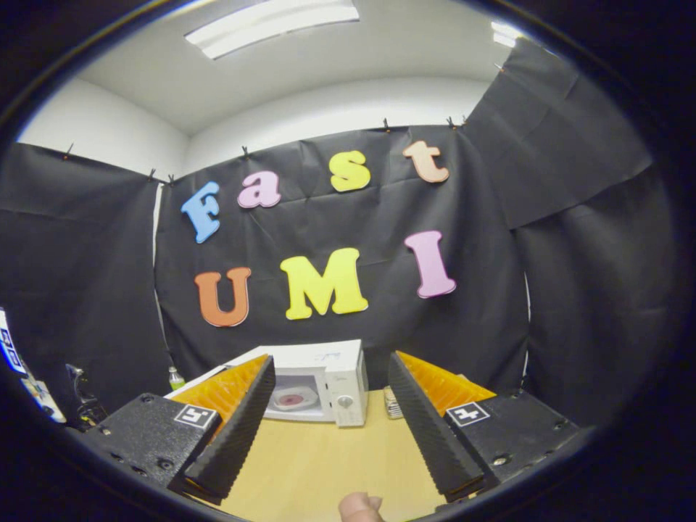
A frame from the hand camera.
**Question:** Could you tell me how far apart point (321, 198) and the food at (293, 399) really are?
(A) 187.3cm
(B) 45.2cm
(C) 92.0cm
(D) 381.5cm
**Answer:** (C) 92.0cm

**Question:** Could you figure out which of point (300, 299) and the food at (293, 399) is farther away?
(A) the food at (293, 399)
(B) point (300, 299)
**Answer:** (B) point (300, 299)

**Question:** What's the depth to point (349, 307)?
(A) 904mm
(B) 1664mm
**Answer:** (A) 904mm

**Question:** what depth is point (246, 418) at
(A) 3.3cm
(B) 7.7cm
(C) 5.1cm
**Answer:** (B) 7.7cm

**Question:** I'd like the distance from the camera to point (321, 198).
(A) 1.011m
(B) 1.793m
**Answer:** (A) 1.011m

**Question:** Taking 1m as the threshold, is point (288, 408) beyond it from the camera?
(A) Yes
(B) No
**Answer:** (B) No

